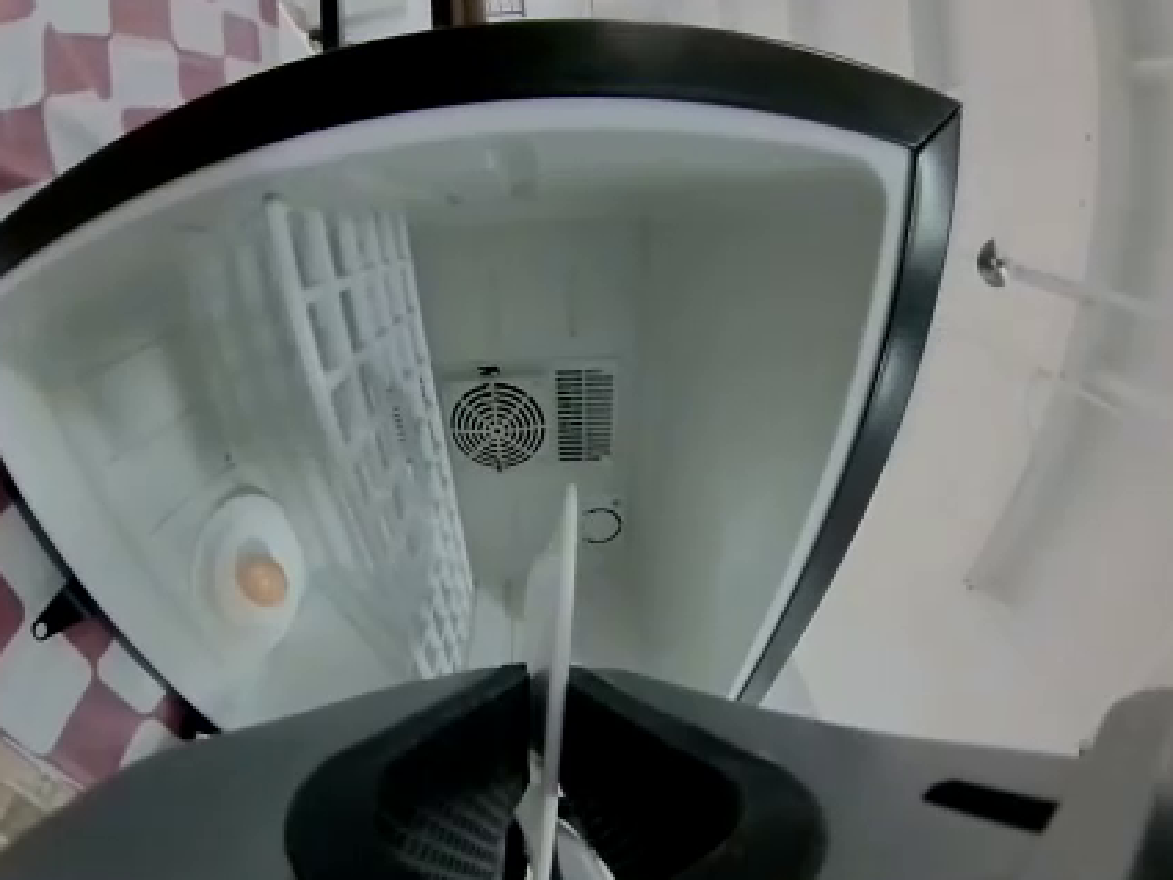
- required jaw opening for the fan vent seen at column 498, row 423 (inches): 3.0
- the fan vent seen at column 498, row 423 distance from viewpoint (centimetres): 33.9
